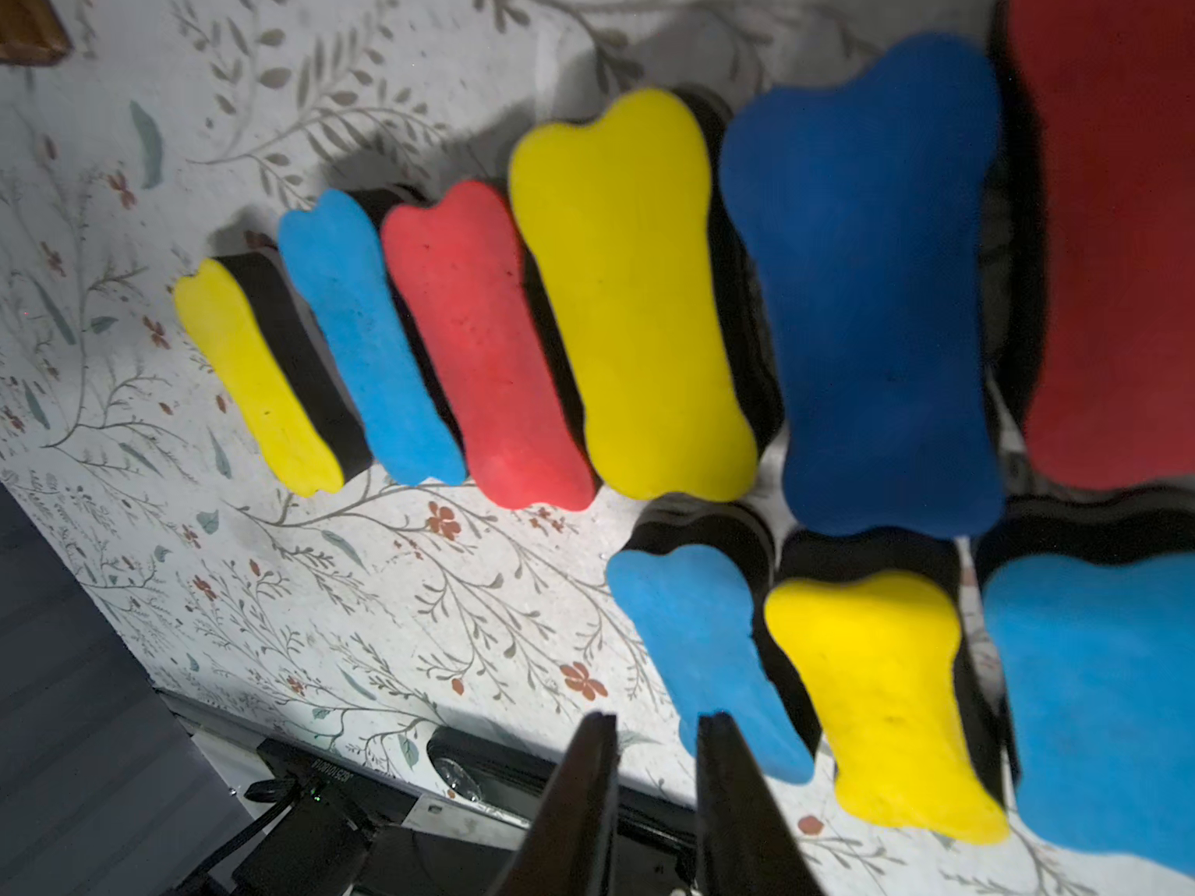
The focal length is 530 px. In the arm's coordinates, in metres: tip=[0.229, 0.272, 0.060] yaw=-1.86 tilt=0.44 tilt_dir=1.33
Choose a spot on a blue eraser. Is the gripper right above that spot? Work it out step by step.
Blue eraser: at (853, 168)
Where the gripper would land: (724, 610)
Offset right in the picture: about 0.015 m
Offset up in the picture: about 0.087 m
Picture right, in the arm's axes = (cos(yaw), sin(yaw)) = (cos(-1.86), sin(-1.86)) = (-0.285, -0.958)
Picture up, in the arm's axes = (-sin(yaw), cos(yaw)) = (0.958, -0.285)
Move = offset right * picture right + offset up * picture up = 0.015 * (-0.285, -0.958) + 0.087 * (0.958, -0.285) = (0.079, -0.039) m
Goal = tip + move = (0.229, 0.272) + (0.079, -0.039) = (0.308, 0.233) m
Length of the move = sqrt(0.079^2 + (-0.039)^2) = 0.088 m
Lined up (within 0.02 m)? 0.088 >= 0.02, so no
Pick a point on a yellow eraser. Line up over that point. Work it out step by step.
Yellow eraser: at (609, 185)
Where the gripper would land: (724, 610)
Offset right in the picture: about -0.024 m
Offset up in the picture: about 0.084 m
Picture right, in the arm's axes = (cos(yaw), sin(yaw)) = (cos(-1.86), sin(-1.86)) = (-0.285, -0.958)
Picture up, in the arm's axes = (-sin(yaw), cos(yaw)) = (0.958, -0.285)
Move = offset right * picture right + offset up * picture up = -0.024 * (-0.285, -0.958) + 0.084 * (0.958, -0.285) = (0.087, -0.001) m
Goal = tip + move = (0.229, 0.272) + (0.087, -0.001) = (0.316, 0.271) m
Length of the move = sqrt(0.087^2 + (-0.001)^2) = 0.087 m
Lined up before moving (within 0.02 m)? 0.087 >= 0.02, so no
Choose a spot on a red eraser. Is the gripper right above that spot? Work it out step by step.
Red eraser: at (453, 249)
Where the gripper would land: (724, 610)
Offset right in the picture: about -0.061 m
Offset up in the picture: about 0.072 m
Picture right, in the arm's axes = (cos(yaw), sin(yaw)) = (cos(-1.86), sin(-1.86)) = (-0.285, -0.958)
Picture up, in the arm's axes = (-sin(yaw), cos(yaw)) = (0.958, -0.285)
Move = offset right * picture right + offset up * picture up = -0.061 * (-0.285, -0.958) + 0.072 * (0.958, -0.285) = (0.086, 0.038) m
Goal = tip + move = (0.229, 0.272) + (0.086, 0.038) = (0.315, 0.310) m
Length of the move = sqrt(0.086^2 + 0.038^2) = 0.094 m
Lined up (within 0.02 m)? 0.094 >= 0.02, so no
